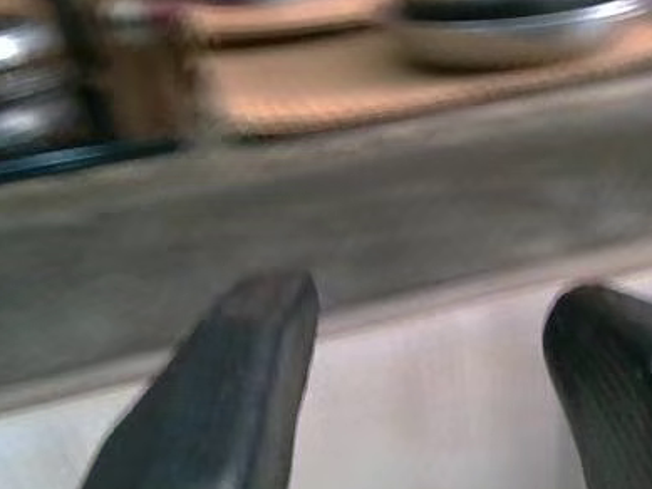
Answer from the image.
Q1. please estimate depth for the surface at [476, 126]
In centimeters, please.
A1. Approximately 31 cm

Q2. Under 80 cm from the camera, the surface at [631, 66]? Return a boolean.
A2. True

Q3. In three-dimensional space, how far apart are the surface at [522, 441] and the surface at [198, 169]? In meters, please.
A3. Approximately 0.25 m

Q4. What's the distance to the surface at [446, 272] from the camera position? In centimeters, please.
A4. Approximately 34 cm

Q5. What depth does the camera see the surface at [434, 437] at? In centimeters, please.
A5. Approximately 39 cm

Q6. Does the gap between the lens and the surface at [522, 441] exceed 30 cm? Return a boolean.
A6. True

